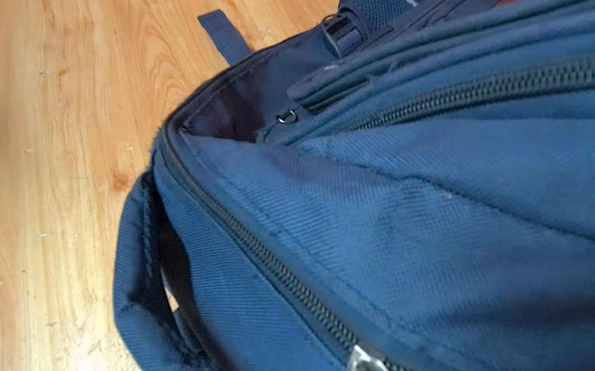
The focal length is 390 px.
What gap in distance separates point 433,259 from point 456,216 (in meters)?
0.01

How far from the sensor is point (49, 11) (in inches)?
16.92

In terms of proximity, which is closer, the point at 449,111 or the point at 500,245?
the point at 500,245

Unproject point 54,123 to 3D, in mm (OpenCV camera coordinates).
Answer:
(-190, -46, 351)

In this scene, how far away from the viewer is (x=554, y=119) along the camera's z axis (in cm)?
8.8

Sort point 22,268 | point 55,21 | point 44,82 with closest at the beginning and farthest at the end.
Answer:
point 22,268 → point 44,82 → point 55,21

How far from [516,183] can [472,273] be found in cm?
2.3

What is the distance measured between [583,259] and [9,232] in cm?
33.8

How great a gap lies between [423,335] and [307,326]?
32mm

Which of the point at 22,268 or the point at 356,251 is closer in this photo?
the point at 356,251

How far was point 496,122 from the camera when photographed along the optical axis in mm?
95

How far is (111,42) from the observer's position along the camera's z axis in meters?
0.40

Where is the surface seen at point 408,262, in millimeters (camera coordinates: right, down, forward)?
(27, 17, 89)

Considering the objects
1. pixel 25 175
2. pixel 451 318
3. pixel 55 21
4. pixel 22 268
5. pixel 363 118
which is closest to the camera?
pixel 451 318

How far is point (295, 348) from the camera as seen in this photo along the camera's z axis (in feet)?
0.34

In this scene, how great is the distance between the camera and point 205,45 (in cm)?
39.9

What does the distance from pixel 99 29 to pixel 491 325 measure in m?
0.44

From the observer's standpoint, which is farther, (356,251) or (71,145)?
(71,145)

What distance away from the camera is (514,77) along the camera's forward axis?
9.5 centimetres

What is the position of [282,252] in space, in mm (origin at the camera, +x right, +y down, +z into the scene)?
(-3, 17, 108)

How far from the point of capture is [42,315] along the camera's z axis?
26.5cm

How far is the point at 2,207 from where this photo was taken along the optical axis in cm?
31.0

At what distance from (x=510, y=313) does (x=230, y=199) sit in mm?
83
